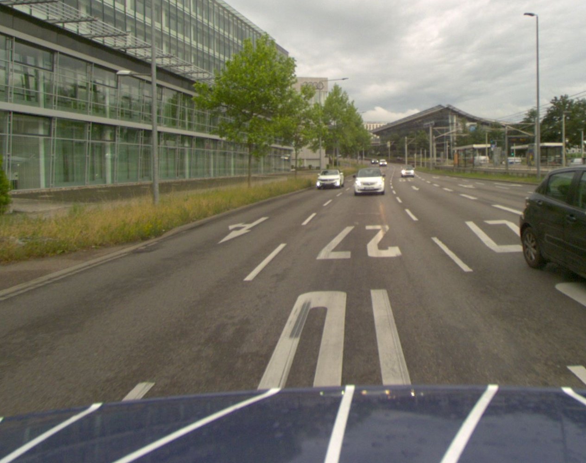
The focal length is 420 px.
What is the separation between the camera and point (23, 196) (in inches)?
870

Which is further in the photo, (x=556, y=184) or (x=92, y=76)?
(x=92, y=76)

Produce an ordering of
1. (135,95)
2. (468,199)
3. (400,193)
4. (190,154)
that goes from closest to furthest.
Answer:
(468,199)
(400,193)
(135,95)
(190,154)

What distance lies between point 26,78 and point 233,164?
86.8 feet

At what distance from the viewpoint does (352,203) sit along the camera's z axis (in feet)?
61.0

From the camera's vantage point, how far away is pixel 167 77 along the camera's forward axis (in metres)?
33.7

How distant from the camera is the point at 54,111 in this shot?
24.1m

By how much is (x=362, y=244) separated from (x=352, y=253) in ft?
3.38

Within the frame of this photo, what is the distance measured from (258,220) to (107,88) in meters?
19.0

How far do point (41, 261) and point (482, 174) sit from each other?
137 ft

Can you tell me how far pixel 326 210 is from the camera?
660 inches

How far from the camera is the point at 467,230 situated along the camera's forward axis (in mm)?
10171

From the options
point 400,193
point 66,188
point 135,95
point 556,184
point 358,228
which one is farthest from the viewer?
point 135,95

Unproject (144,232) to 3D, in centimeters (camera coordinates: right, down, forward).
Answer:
(-345, -4, 1087)

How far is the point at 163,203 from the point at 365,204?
8.12m

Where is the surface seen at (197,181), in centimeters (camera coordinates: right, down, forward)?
(-769, -438, 3708)

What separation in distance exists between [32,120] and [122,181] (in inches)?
305

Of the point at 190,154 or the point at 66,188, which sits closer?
the point at 66,188

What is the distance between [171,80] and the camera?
34.3 metres

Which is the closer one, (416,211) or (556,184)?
(556,184)

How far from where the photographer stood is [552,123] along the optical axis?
67065 millimetres

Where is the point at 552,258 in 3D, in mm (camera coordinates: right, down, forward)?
(3348, 367, 5092)

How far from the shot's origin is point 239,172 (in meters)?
49.8
